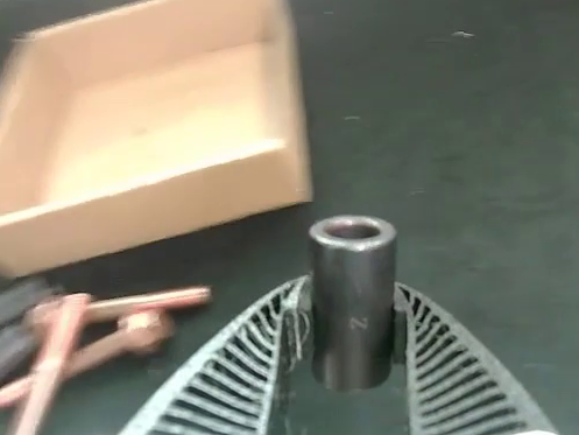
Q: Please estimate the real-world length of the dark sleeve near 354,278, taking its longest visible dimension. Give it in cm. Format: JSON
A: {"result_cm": 4.0}
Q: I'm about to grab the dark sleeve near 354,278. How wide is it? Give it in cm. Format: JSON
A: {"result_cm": 1.8}
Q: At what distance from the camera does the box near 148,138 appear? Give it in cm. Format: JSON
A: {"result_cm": 33.3}
